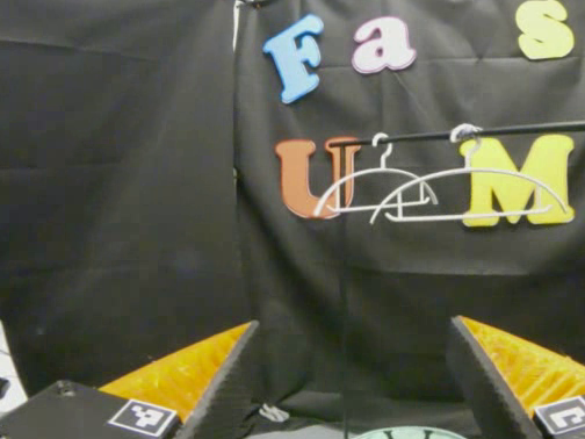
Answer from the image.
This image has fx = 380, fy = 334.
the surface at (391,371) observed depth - 111.3 cm
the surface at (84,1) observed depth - 76.4 cm
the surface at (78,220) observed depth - 86.8 cm
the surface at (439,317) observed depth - 101.1 cm
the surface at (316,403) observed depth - 127.0 cm
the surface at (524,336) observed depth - 89.8 cm
